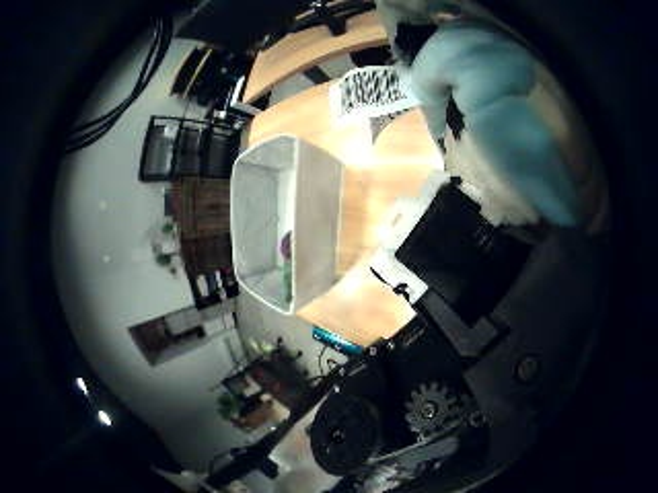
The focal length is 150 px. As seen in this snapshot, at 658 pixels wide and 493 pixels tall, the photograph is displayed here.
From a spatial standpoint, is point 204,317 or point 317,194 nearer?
point 317,194

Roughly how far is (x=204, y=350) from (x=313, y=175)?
3783 mm

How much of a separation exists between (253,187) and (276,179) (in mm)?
83

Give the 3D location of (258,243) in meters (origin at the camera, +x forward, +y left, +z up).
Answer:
(0.435, 0.206, -0.004)

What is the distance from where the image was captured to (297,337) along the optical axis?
1767 mm

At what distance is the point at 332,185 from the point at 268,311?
2.22m

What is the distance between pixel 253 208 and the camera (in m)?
0.41

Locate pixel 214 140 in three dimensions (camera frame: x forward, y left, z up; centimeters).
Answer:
(180.7, 179.2, 162.1)

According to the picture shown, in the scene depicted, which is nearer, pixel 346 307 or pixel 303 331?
pixel 346 307

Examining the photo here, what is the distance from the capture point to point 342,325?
41.2 centimetres

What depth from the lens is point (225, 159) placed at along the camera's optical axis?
2.03 meters

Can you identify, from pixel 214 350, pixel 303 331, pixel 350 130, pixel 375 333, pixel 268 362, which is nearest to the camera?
pixel 350 130

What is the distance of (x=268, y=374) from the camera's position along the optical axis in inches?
65.68

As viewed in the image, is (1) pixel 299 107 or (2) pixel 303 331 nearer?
(1) pixel 299 107

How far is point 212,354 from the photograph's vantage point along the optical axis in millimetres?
2215

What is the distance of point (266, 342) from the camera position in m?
2.29

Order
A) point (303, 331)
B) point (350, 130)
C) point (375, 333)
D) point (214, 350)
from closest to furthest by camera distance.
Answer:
point (350, 130), point (375, 333), point (303, 331), point (214, 350)

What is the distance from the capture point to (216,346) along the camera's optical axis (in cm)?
233.7

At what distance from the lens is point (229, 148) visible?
2.04 meters

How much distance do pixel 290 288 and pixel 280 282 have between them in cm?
13.0

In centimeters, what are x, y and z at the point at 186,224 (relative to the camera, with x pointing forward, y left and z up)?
(152.6, 181.2, 22.1)

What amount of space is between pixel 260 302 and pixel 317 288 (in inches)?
86.66

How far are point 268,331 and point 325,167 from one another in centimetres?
262.6
